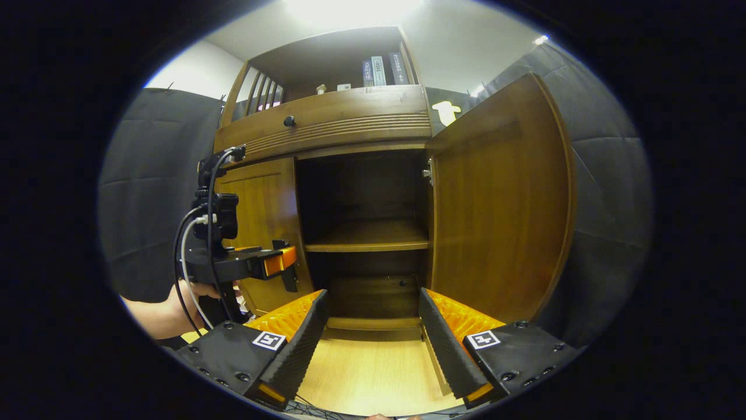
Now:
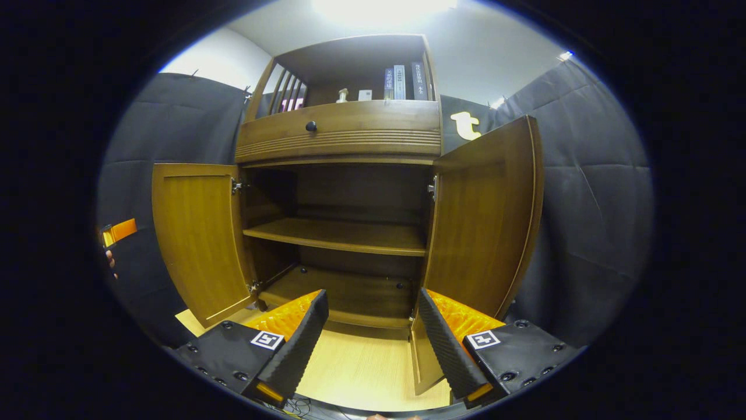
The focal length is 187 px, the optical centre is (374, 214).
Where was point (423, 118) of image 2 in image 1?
[409, 101]
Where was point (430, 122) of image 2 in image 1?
[416, 105]
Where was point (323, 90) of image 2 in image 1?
[300, 89]
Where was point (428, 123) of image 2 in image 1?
[414, 106]
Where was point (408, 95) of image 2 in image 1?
[388, 84]
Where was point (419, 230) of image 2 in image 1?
[416, 222]
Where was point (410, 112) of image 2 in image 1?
[393, 97]
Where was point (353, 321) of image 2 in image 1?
[361, 326]
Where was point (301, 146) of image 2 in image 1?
[281, 144]
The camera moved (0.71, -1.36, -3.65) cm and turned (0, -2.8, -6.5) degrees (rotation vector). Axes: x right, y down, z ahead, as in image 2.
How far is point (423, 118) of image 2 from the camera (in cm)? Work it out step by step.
Same point in image 1: (409, 101)
Lens distortion: too large to triangulate
Depth ~ 33.0 cm
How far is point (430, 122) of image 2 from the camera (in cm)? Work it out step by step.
Same point in image 1: (416, 105)
Lens distortion: too large to triangulate
Depth ~ 32.9 cm
